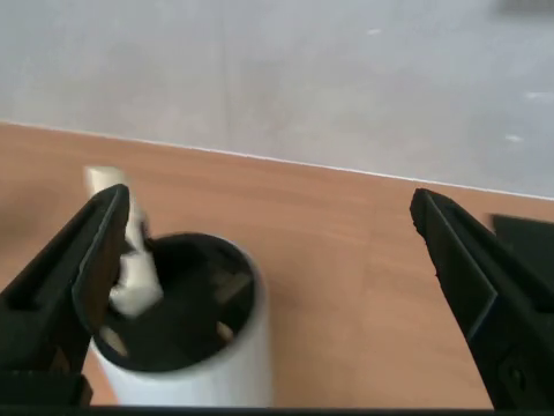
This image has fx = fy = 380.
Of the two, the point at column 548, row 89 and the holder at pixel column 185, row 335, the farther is the point at column 548, row 89.
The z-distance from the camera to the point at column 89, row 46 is seventy-five centimetres.
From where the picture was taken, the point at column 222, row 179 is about seventy-six centimetres away.
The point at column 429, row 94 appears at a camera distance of sixty-four centimetres.
